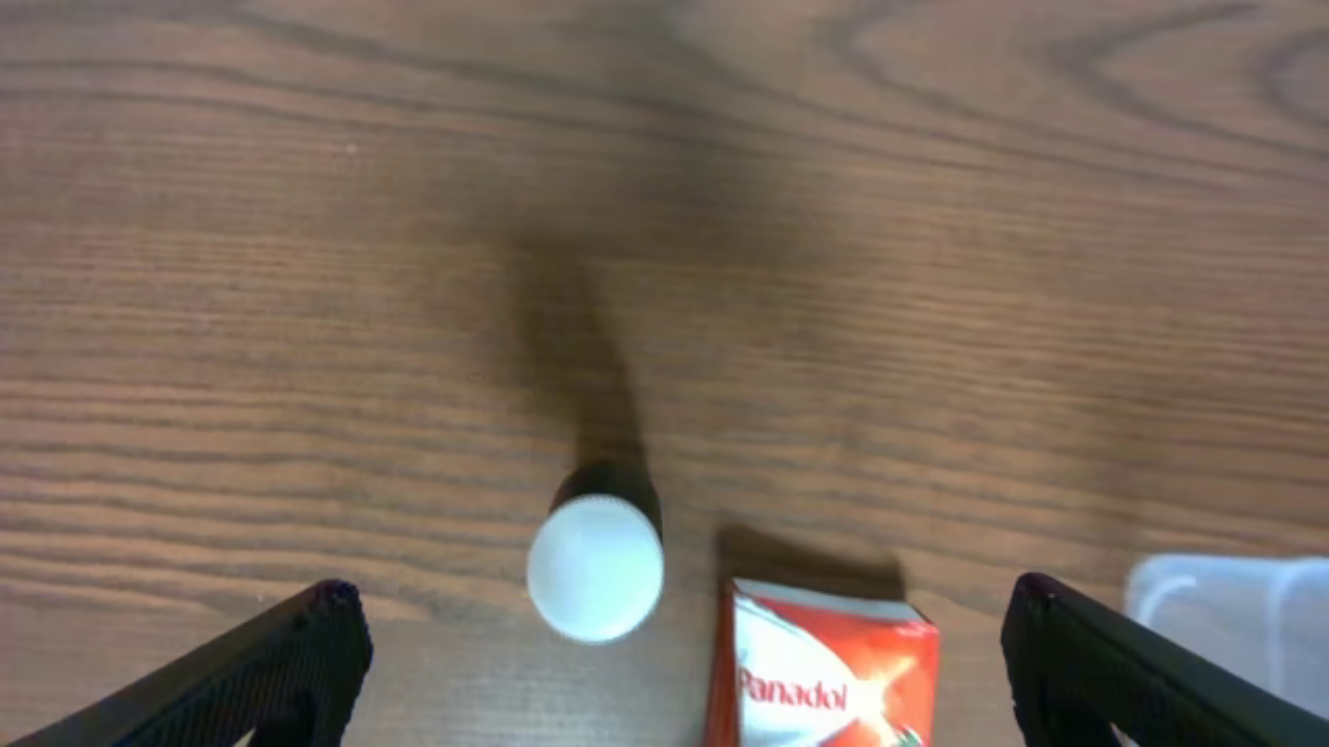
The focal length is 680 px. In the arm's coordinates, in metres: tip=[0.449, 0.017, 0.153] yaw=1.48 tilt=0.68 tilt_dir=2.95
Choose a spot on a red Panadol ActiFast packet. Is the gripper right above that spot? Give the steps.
Red Panadol ActiFast packet: at (823, 654)
Spot straight below the gripper: (646, 584)
Offset right in the image: about 0.061 m
Offset up in the image: about -0.028 m
Image right, in the arm's axes = (cos(yaw), sin(yaw)) = (cos(1.48), sin(1.48)) = (0.091, 0.996)
Image up, in the arm's axes = (-sin(yaw), cos(yaw)) = (-0.996, 0.091)
Move = offset right * image right + offset up * image up = 0.061 * (0.091, 0.996) + (-0.028) * (-0.996, 0.091) = (0.033, 0.058) m
Goal = tip + move = (0.449, 0.017) + (0.033, 0.058) = (0.482, 0.075) m
Length of the move = sqrt(0.033^2 + 0.058^2) = 0.067 m
Lined up (within 0.02 m)? 0.067 >= 0.02, so no
